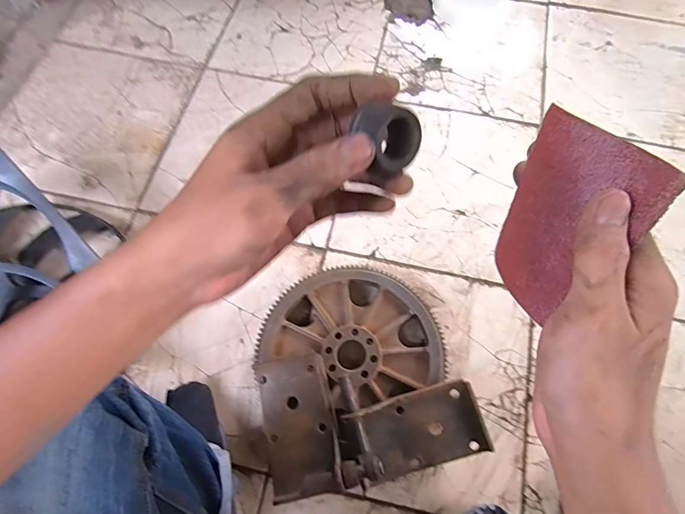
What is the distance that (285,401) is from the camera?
0.625 m

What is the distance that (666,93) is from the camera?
908mm

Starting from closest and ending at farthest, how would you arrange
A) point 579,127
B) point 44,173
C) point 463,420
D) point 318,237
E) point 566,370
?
point 566,370 → point 579,127 → point 463,420 → point 318,237 → point 44,173

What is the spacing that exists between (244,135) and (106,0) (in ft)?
4.000

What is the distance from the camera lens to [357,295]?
0.737m

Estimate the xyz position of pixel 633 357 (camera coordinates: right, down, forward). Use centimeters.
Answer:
(11.5, 4.0, 15.6)

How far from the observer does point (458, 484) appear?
0.644 m

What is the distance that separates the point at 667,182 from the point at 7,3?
1.459 metres

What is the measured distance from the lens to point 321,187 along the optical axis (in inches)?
6.80

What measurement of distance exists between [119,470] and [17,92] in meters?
1.052

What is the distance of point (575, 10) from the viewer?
3.322 feet

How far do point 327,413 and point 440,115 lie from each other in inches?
27.17

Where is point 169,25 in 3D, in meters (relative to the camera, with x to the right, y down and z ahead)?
(-0.442, -0.591, 1.014)

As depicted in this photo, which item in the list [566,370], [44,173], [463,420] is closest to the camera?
[566,370]

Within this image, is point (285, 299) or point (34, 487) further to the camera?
point (285, 299)

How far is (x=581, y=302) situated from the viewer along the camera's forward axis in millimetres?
164

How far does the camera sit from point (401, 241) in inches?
31.00

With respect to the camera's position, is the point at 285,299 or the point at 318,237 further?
the point at 318,237

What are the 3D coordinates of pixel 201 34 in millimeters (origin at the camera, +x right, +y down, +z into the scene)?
(-361, -569, 1018)

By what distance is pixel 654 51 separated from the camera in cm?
95.6

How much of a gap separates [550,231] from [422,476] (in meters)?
0.568

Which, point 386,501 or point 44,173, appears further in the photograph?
point 44,173

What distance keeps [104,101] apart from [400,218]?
74.4cm
